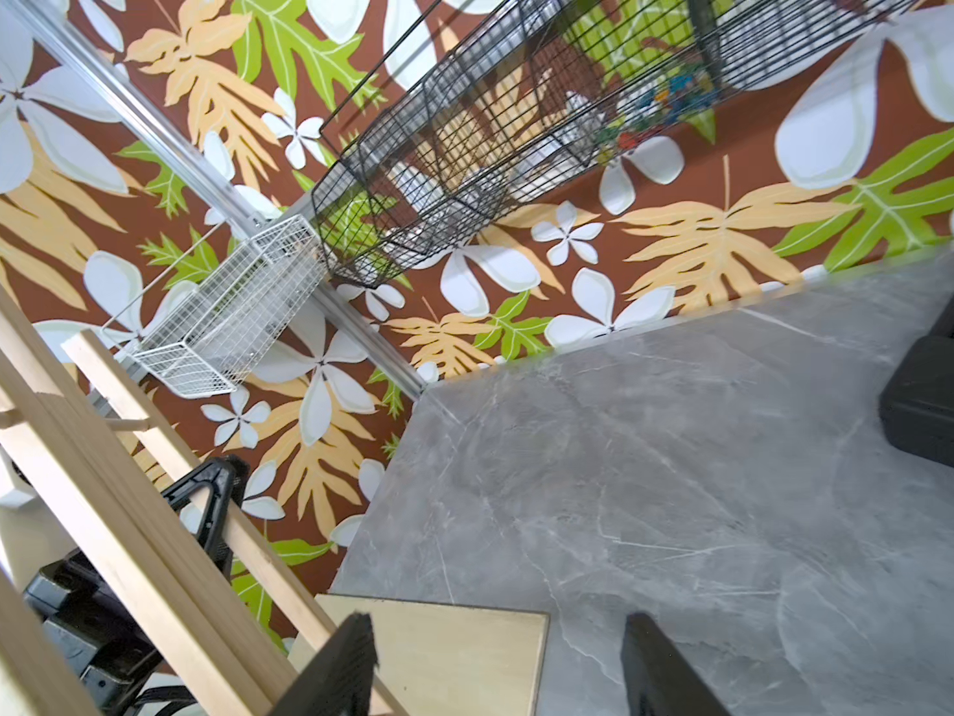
Prompt: Side offset from my fingertips to the easel at [22, 701]?
Response: Left by 4.6 inches

Prompt: up or down, tool frame, gripper line to the easel at [22, 701], how far
Response: Down by 0.9 inches

